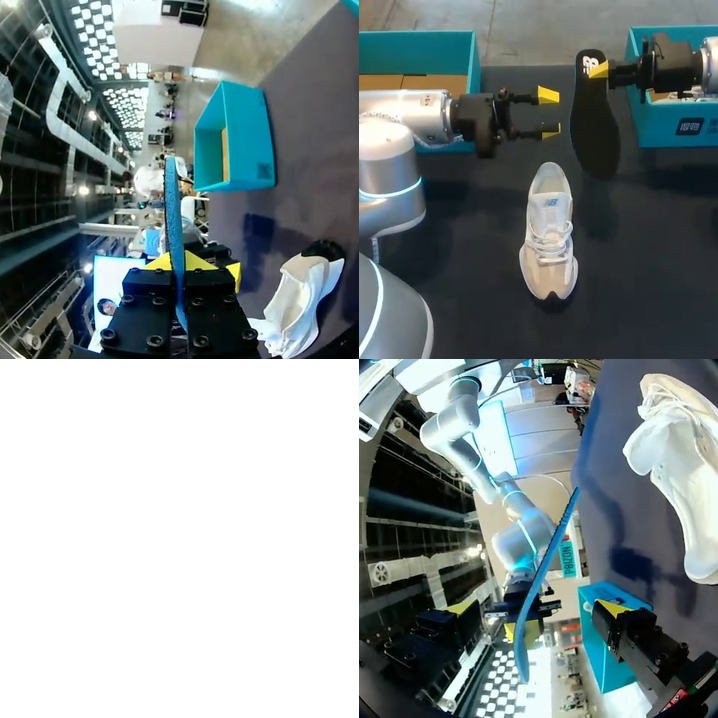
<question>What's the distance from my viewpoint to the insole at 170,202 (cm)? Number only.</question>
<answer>10</answer>
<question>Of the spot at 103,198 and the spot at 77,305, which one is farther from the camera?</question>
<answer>spot at 103,198</answer>
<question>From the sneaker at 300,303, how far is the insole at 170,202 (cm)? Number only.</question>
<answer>30</answer>
